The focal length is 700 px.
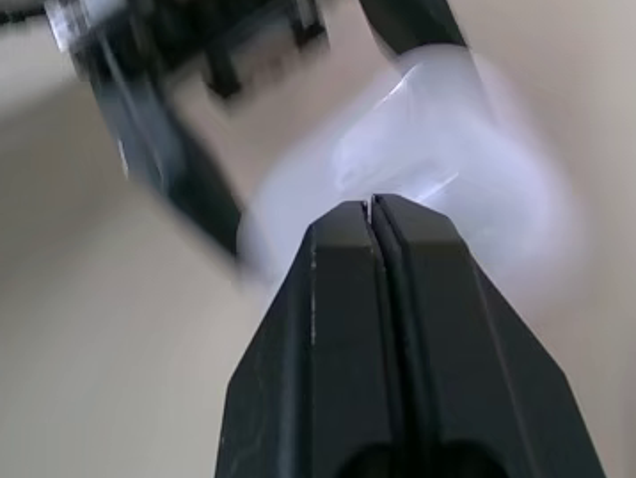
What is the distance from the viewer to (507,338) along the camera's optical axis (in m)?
0.07

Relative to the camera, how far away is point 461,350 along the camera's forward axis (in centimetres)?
6.5

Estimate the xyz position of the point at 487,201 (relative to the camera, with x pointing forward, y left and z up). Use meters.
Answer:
(0.127, -0.031, 0.007)

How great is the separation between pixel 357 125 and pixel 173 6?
6.5cm

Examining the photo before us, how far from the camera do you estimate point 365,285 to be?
72mm

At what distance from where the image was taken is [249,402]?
65 millimetres

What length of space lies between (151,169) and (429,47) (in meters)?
0.07

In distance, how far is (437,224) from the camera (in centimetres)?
8.1

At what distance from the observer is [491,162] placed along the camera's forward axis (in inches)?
5.13

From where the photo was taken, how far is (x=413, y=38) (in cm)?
17.2

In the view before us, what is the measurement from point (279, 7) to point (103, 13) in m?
0.05

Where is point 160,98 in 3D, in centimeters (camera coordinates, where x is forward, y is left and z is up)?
(17.3, 3.9, 3.5)

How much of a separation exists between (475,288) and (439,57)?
0.11 m

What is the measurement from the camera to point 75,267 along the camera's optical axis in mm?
248

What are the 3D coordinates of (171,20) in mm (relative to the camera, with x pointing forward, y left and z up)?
(175, 37, 56)

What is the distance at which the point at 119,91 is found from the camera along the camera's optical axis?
0.17m
